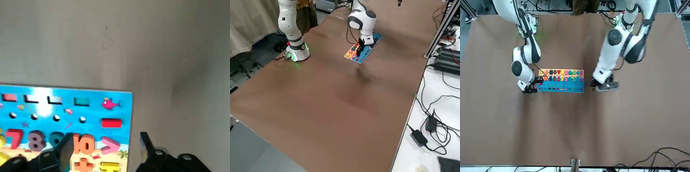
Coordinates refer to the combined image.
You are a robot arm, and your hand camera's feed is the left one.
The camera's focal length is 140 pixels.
To grasp the red bar located at [111, 123], the gripper must open about 15 millimetres.
The real-world length of the red bar located at [111, 123] comes to approximately 33 millimetres.
The red bar located at [111, 123] lies at roughly 226 millimetres from the camera.
